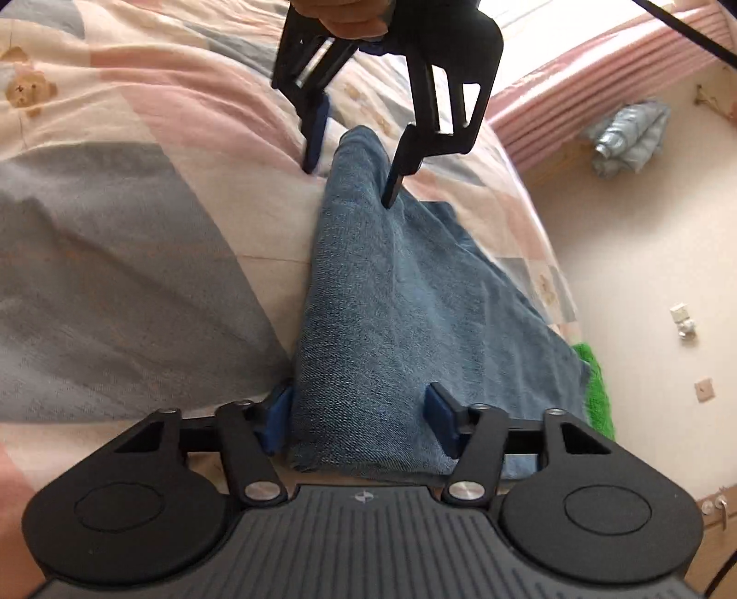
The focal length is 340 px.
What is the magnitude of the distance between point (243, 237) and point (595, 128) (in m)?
2.258

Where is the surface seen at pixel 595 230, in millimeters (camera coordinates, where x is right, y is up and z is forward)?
(1340, 528, 1714)

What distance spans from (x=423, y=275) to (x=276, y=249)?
0.105 metres

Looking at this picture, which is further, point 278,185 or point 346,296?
point 278,185

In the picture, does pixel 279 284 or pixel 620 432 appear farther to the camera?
pixel 620 432

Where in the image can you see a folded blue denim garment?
[391, 299]

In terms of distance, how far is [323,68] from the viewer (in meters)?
0.183

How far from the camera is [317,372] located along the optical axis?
5.23 inches

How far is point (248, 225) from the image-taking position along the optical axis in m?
0.162

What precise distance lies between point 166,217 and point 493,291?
0.868 feet

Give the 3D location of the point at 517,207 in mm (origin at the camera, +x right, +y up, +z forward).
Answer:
(277, 210, 591)

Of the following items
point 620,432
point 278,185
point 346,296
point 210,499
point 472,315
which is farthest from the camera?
point 620,432

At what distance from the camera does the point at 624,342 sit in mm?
1373

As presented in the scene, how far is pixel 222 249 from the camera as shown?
146 mm

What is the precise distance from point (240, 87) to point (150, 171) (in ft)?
0.375

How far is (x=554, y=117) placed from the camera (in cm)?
158.1

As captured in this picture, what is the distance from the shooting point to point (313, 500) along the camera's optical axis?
0.058 m

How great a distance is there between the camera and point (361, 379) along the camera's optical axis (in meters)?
0.131

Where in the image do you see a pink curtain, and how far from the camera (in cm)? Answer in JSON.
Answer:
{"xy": [599, 92], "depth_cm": 138.6}
